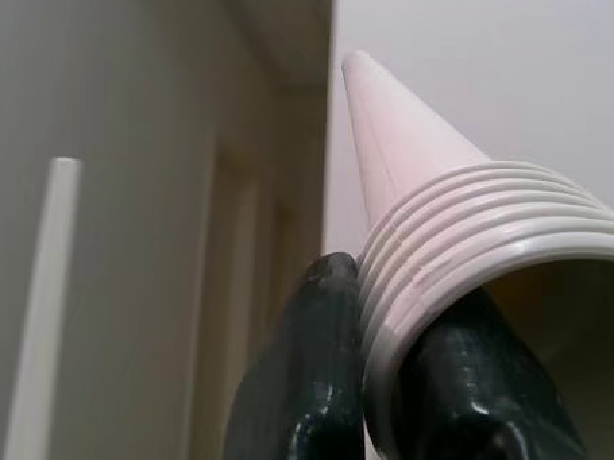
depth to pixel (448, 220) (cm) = 7.1
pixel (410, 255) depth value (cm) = 7.1
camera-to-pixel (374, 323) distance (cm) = 6.9
